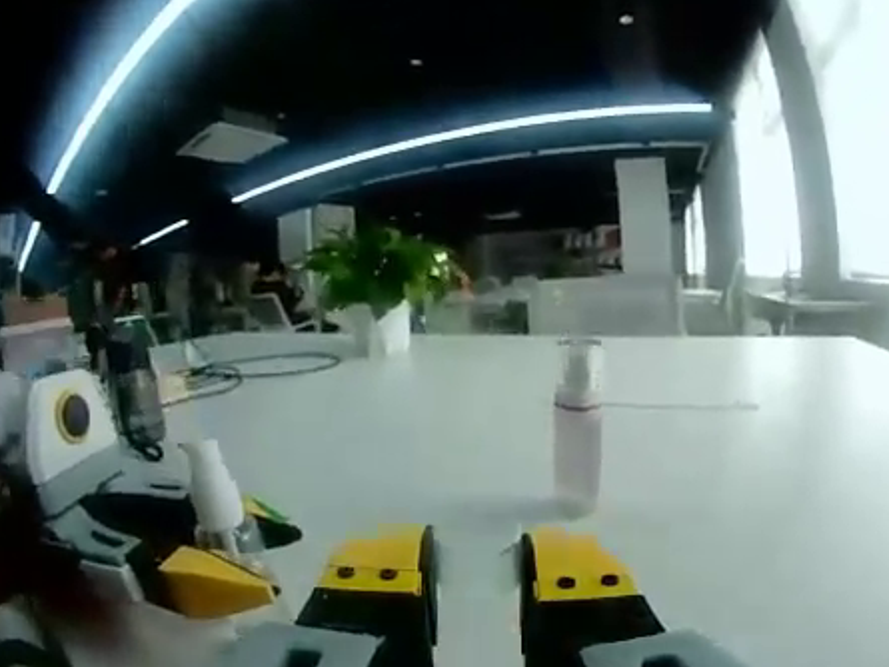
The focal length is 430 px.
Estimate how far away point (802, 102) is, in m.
1.64
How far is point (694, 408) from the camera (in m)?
0.48
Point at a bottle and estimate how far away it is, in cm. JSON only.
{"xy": [578, 396], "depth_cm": 27.1}
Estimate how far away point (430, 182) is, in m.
4.85
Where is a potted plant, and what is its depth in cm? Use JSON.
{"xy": [374, 270], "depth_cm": 89.9}
